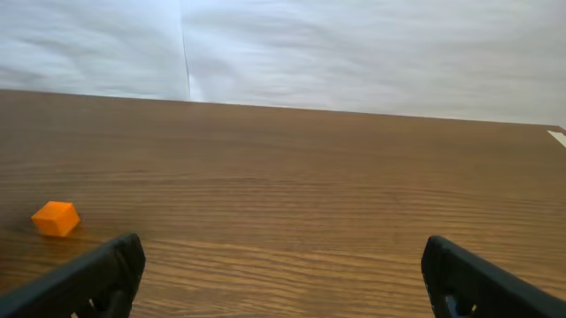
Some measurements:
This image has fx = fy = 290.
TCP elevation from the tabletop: 170 mm
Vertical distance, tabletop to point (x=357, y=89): 52 mm
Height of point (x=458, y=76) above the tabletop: 92 mm
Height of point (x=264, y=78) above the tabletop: 62 mm
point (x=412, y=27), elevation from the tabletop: 174 mm
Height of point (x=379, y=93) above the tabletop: 46 mm
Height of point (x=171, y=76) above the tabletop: 54 mm
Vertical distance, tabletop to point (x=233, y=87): 39 mm
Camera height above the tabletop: 251 mm
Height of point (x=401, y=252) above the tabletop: 0 mm
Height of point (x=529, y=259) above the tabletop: 0 mm
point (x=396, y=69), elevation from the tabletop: 97 mm
